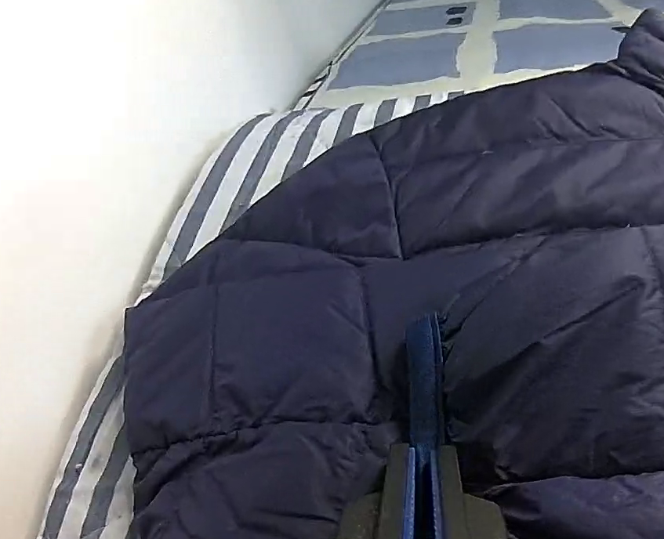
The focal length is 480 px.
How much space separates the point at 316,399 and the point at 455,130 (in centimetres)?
14.4

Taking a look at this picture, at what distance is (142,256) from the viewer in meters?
0.275

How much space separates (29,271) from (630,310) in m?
0.250

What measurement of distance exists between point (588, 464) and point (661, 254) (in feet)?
0.255

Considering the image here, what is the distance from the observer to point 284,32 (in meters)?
0.424

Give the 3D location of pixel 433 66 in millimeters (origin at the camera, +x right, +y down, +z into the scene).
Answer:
(79, -175, 378)

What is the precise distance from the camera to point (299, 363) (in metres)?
0.157

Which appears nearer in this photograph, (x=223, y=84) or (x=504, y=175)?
(x=504, y=175)

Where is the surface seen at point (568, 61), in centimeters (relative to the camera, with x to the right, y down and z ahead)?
(18.0, -17.5, 32.9)

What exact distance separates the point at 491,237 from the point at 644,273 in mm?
58

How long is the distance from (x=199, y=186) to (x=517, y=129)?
0.183 m

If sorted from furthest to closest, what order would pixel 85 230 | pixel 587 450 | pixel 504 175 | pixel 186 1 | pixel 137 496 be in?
pixel 186 1 > pixel 85 230 > pixel 504 175 > pixel 137 496 > pixel 587 450

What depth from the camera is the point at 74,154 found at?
0.744 feet

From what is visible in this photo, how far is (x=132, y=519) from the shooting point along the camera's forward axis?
154 mm

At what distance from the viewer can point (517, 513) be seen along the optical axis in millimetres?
107

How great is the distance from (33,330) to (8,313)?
0.056ft

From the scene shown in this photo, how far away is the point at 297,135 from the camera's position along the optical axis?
29.8 cm

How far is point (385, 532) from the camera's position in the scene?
0.073m

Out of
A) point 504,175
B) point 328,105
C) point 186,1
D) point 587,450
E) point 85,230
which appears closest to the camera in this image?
point 587,450

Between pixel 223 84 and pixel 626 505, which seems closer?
pixel 626 505

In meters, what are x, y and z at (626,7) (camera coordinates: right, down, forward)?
(0.307, -0.311, 0.408)

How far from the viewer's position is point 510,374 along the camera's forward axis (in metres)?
0.131

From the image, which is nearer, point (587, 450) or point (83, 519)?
point (587, 450)
